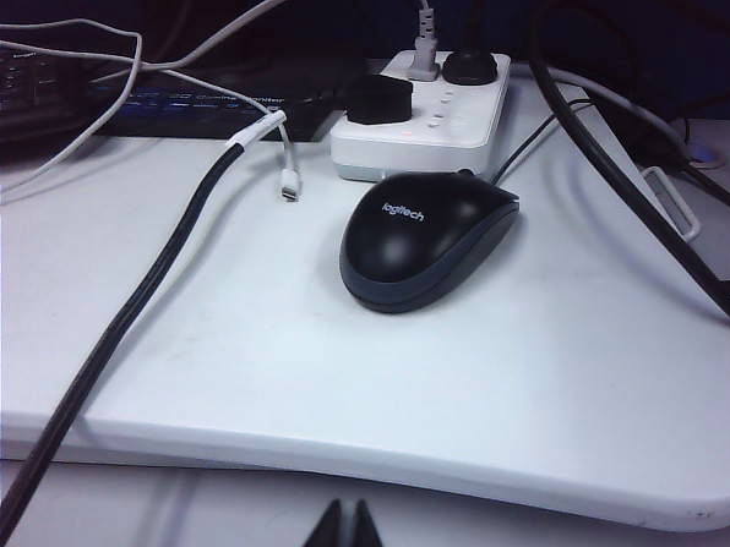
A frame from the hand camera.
[request] how far in front of the tool tip is the small silver-tipped white connector at pixel (290, 190), along the approach
Give it in mm. A rough figure will do.
[reply] about 229 mm
[request] what's the forward distance to the white power strip at pixel (423, 115) from the fingertips along the gripper's axis
Give it in mm. A rough figure will do.
[reply] about 273 mm
[request] Euclidean distance, fingertips → the black mouse at pixel (423, 241) in mm? A rough figure will do.
[reply] about 142 mm
[request] lateral offset of the small silver-tipped white connector at pixel (290, 190) from the end effector's fingertips. Give it in mm. A rough figure will do.
[reply] 56 mm left
[request] Give the horizontal offset in the image from the fingertips to the white power strip at pixel (423, 115). Give it in mm. A rough figure will do.
[reply] 17 mm right
